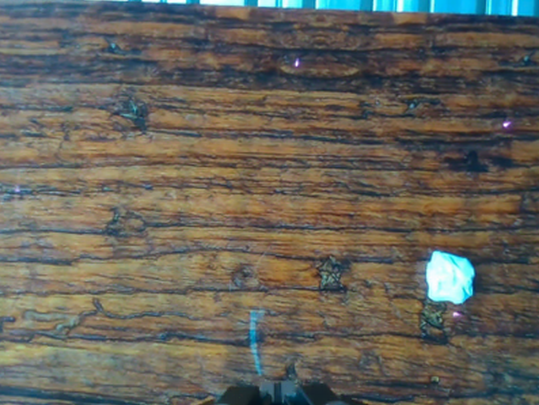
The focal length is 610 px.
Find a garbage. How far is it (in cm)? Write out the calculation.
Location: (448, 279)
Endpoints: (424, 275), (473, 279)
Span in the image = √((473 - 424)² + (279 - 275)²) = 49 px
Actual span ≈ 3.4 cm
Depth = focal length · actual span / span in the image = 610 · 3.4 / 49 = 42.3 cm
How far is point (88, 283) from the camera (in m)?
0.425
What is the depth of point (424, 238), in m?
0.427
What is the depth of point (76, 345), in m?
0.425
